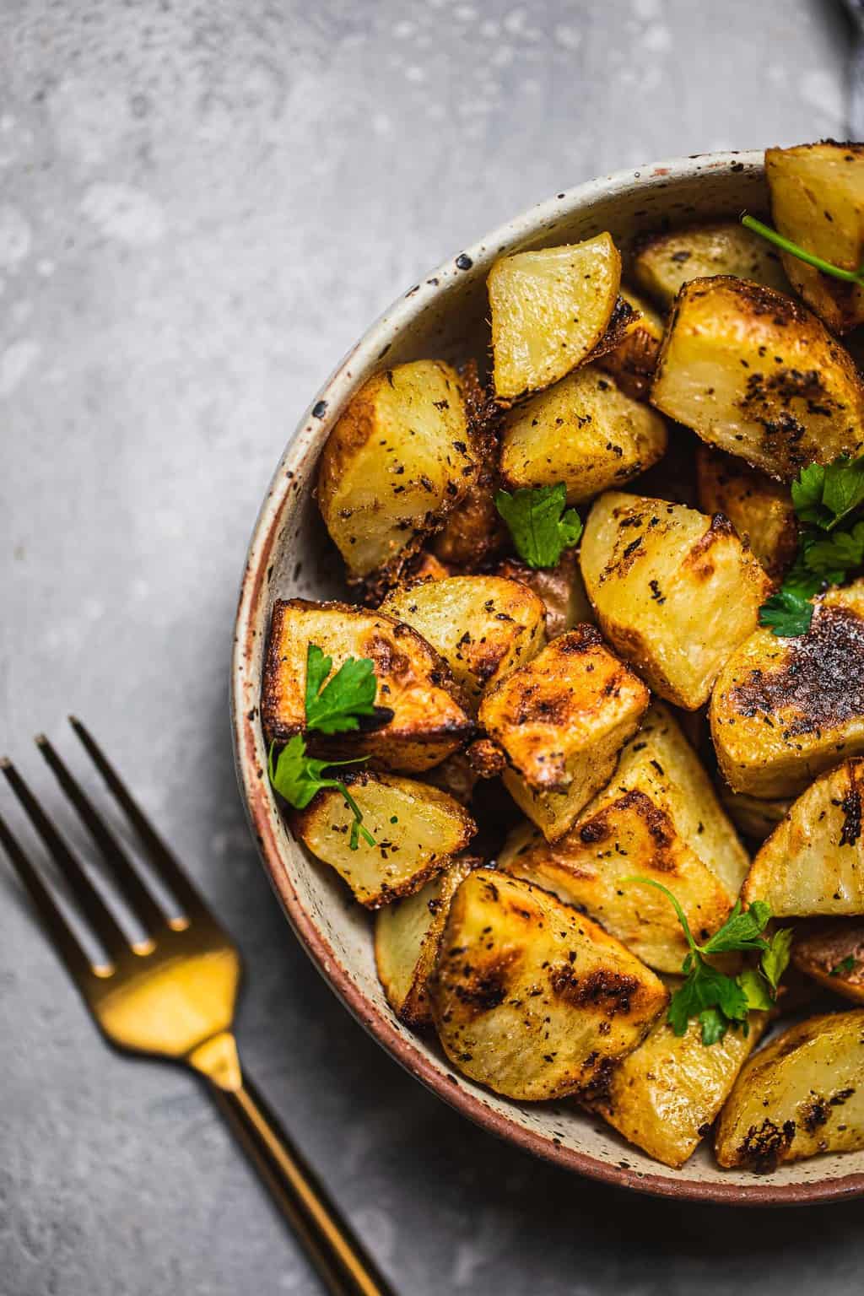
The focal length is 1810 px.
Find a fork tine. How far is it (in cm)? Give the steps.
Position in the image: (106, 843)
Endpoints: (39, 737), (159, 928)
Apparent size = √((159 − 39)² + (928 − 737)²) = 226 px
Physical size ≈ 4.1 cm
Depth = focal length × physical size / apparent size = 1810 × 4.1 / 226 = 32.8 cm
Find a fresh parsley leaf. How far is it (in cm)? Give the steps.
Position in the image: (311, 780)
Endpoints: (271, 747), (375, 840)
Apparent size = √((375 − 271)² + (840 − 747)²) = 140 px
Physical size ≈ 2.0 cm
Depth = focal length × physical size / apparent size = 1810 × 2.0 / 140 = 25.9 cm
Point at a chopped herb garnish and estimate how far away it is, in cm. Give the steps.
Position in the image: (715, 984)
Endpoints: (702, 1042), (754, 901)
Apparent size = √((754 − 702)² + (1042 − 901)²) = 150 px
Physical size ≈ 2.3 cm
Depth = focal length × physical size / apparent size = 1810 × 2.3 / 150 = 27.8 cm
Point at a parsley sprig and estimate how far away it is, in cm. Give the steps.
Position in the image: (326, 717)
Endpoints: (304, 807), (342, 662)
Apparent size = √((342 − 304)² + (807 − 662)²) = 150 px
Physical size ≈ 2.1 cm
Depth = focal length × physical size / apparent size = 1810 × 2.1 / 150 = 25.3 cm
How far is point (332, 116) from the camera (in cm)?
34.6
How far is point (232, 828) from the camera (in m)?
0.332
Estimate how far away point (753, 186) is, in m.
0.275
